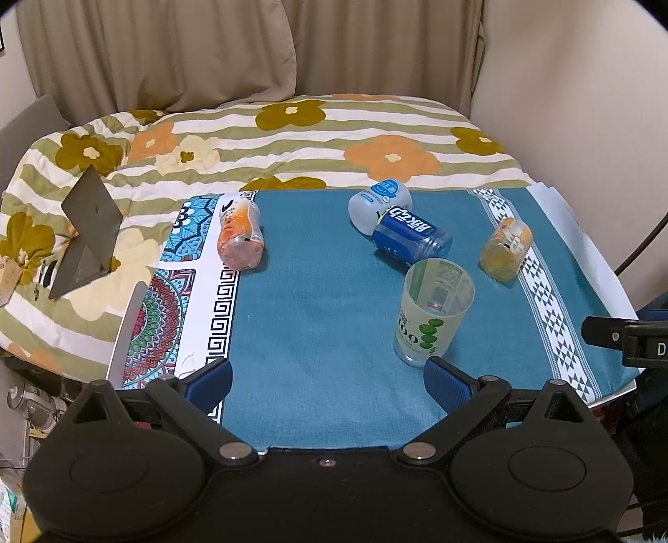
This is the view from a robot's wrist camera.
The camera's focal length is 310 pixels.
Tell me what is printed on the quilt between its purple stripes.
The stripes are green and white, not purple; large flowers are printed on it.

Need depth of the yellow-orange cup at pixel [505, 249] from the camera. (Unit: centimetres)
34.8

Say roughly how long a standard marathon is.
About 42.2 kilometres.

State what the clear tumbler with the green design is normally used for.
It is normally used for holding a drink.

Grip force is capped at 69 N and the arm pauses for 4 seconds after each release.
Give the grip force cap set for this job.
The grip force is capped at 69 N.

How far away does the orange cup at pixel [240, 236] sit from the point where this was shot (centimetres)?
35.8

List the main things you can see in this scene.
There is a bed with a floral striped quilt, a teal cloth with patterned borders, several plastic bottles, a clear cup, a grey folded panel, beige curtains and a black gripper.

